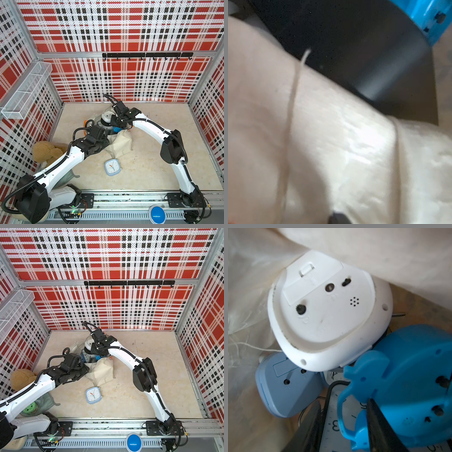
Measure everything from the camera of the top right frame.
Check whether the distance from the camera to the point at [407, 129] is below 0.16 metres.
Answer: yes
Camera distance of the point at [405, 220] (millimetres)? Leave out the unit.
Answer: 108
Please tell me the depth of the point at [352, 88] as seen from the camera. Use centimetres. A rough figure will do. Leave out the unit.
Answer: 12
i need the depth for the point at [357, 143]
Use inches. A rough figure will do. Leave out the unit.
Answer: 4
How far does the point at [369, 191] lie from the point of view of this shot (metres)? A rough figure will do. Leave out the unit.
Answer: 0.11
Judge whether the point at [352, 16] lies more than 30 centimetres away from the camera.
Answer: no
